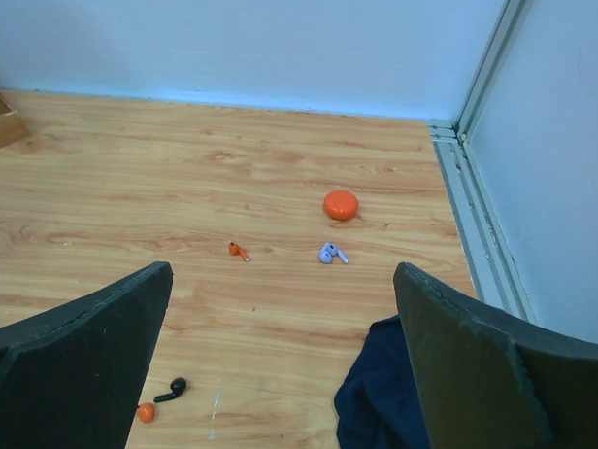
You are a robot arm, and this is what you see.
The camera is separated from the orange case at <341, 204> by five hundred thirty-one millimetres.
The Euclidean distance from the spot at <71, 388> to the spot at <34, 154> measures six hundred fifty-two millimetres.
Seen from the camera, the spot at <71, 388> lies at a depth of eighty-five millimetres.
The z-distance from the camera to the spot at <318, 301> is four hundred forty-seven millimetres.
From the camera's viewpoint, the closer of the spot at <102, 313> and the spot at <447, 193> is the spot at <102, 313>.
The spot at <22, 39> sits six hundred eighty millimetres from the camera.
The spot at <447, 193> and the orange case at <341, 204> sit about one hundred eighty millimetres from each other.
